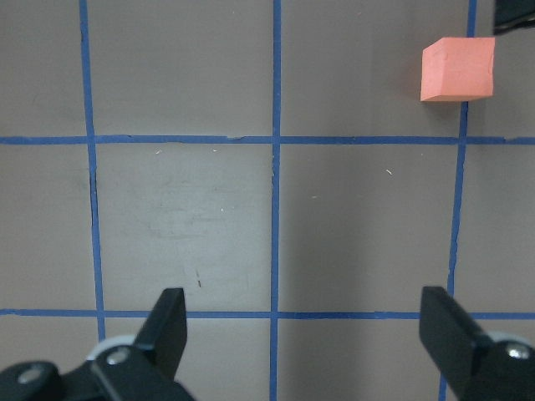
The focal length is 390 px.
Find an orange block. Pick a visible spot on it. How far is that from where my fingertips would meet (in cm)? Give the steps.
Where the fingertips would meet: pixel (302, 294), depth ≈ 15.9 cm
Orange block: pixel (456, 70), depth ≈ 43.5 cm
Ahead = object depth − fingertip depth = 43.5 − 15.9 = 27.6 cm
Right of the fingertips ≈ 19.1 cm
Down from the fingertips ≈ -18.2 cm
Total distance = √(ahead² + right² + down²) = √(27.6² + 19.1² + (-18.2)²) = 38.2 cm
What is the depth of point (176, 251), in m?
0.528
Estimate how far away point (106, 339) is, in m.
0.540
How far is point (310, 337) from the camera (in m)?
0.545
